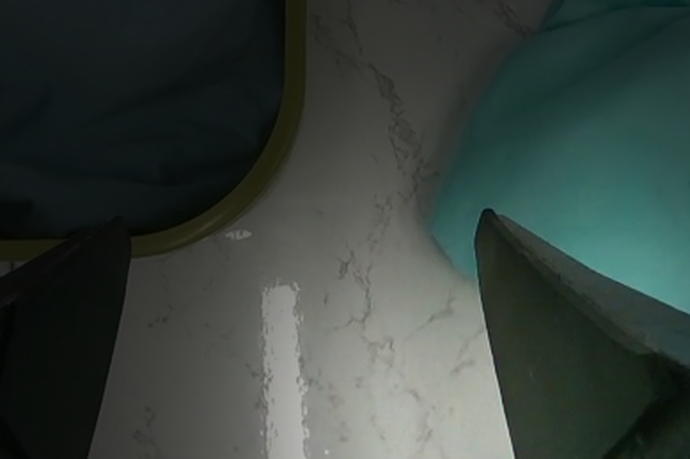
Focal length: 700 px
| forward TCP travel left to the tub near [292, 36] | 14.0 cm |
